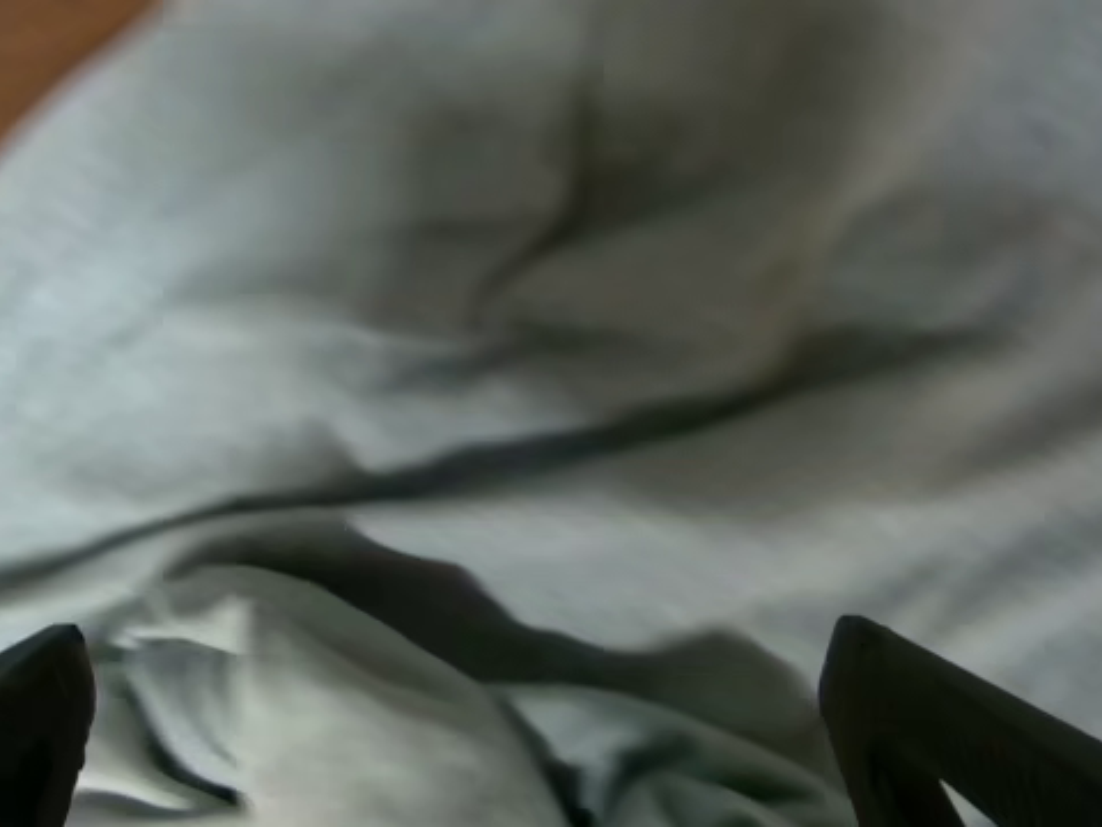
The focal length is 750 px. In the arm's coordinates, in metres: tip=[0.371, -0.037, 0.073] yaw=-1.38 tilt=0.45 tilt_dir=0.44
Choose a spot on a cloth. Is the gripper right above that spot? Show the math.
Cloth: at (648, 302)
Spot straight below the gripper: (492, 558)
Error right in the picture ≈ 0.036 m
Error up in the picture ≈ 0.060 m
Picture right, in the arm's axes = (cos(yaw), sin(yaw)) = (cos(-1.38), sin(-1.38)) = (0.190, -0.982)
Picture up, in the arm's axes = (-sin(yaw), cos(yaw)) = (0.982, 0.190)
Move = error right · picture right + error up · picture up = 0.036 · (0.190, -0.982) + 0.060 · (0.982, 0.190) = (0.066, -0.024) m
New position = tip + move = (0.371, -0.037) + (0.066, -0.024) = (0.437, -0.061) m
Distance to move = √(0.066² + (-0.024)²) = 0.070 m
Lined up (within 0.02 m)? 0.070 ≥ 0.02, so no
